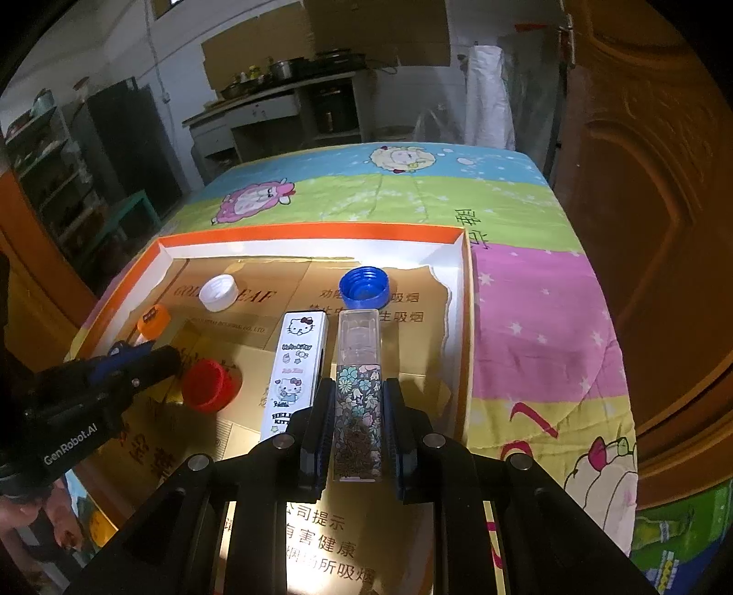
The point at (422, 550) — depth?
That's 8.7 centimetres.
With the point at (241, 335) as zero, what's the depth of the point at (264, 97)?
It's 101.8 centimetres deeper.
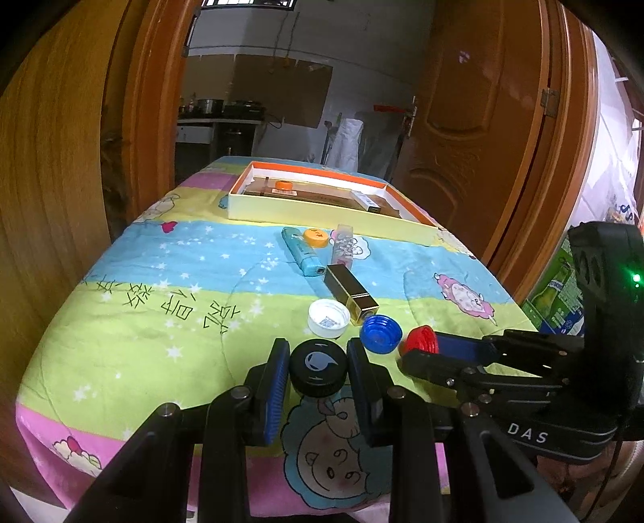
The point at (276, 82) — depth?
That's 165.4 centimetres.
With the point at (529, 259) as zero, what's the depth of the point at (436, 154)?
It's 37.0 centimetres deeper.
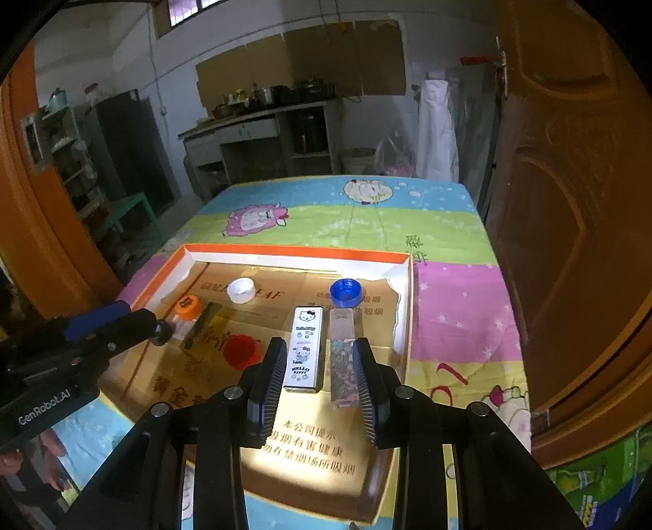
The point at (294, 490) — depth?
That's 12.8 centimetres.
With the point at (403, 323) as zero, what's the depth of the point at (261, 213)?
It's 20.9 centimetres deeper.
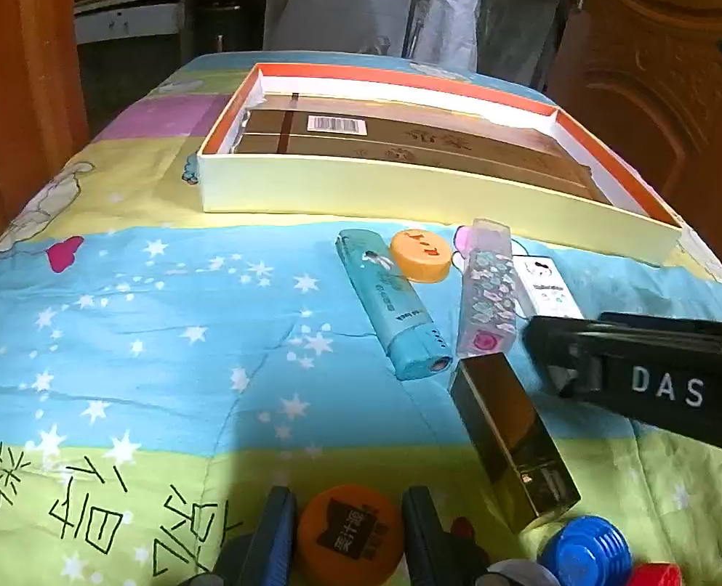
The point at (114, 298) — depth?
That's 16.9 centimetres.
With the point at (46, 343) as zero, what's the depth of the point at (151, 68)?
It's 141.9 centimetres deeper.
